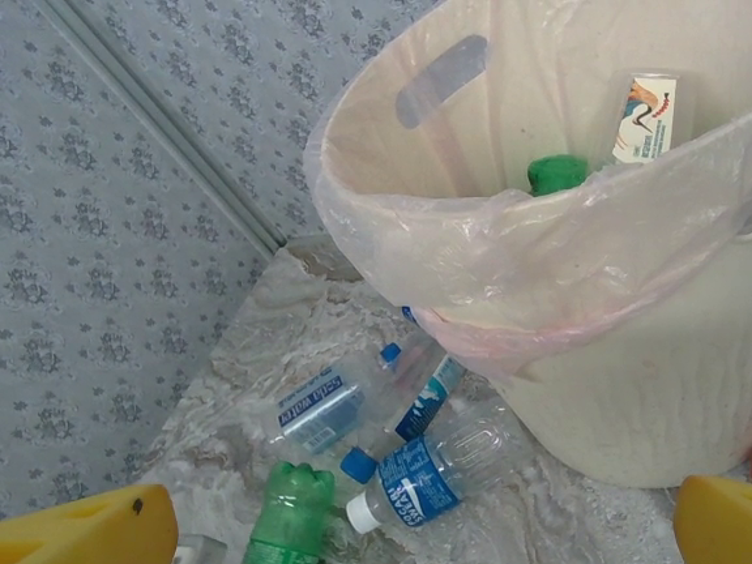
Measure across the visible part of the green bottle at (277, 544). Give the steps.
True size: about 6.0 cm
Edges: (251, 537), (319, 557)
Apparent size = sqrt((319 - 251)^2 + (557 - 537)^2) = 71 px
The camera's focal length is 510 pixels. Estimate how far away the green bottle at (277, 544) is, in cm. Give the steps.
Distance from the camera = focal length * true size / apparent size = 510 * 6.0 / 71 = 43.1 cm
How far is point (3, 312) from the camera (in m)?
0.590
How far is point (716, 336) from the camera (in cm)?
22.7
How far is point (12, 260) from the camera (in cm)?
59.8
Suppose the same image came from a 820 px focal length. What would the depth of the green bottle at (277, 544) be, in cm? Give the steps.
Distance from the camera = focal length * true size / apparent size = 820 * 6.0 / 71 = 69.3 cm
